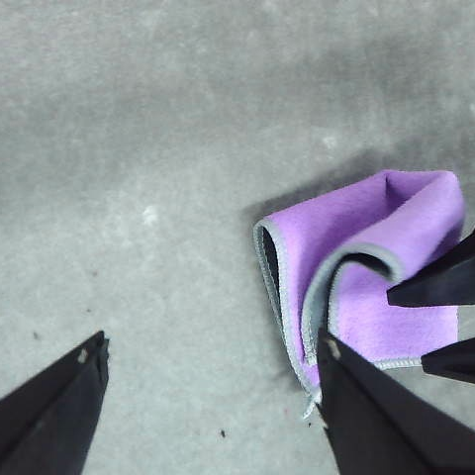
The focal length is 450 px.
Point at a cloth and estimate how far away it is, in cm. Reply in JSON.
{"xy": [334, 276], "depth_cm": 27.0}
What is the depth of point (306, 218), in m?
0.264
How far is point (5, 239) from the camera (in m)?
0.230
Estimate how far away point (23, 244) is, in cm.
23.3
